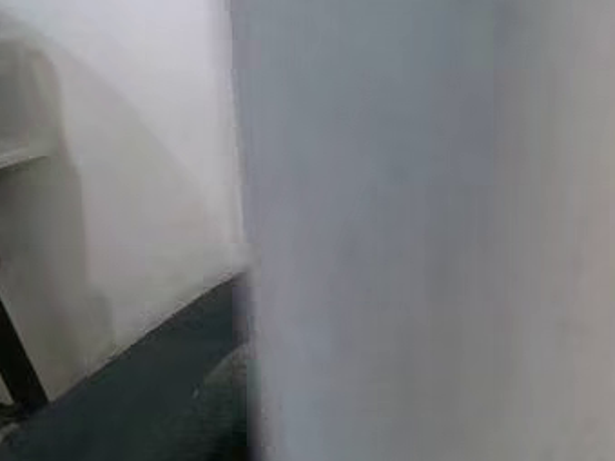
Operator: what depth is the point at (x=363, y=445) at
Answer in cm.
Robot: roughly 6 centimetres
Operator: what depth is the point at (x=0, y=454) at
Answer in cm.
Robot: roughly 40 centimetres
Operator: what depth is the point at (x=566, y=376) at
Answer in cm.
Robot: roughly 6 centimetres
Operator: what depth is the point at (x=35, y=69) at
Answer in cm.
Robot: roughly 93 centimetres
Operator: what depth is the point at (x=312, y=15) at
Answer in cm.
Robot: roughly 5 centimetres
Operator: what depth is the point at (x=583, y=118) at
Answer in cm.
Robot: roughly 5 centimetres
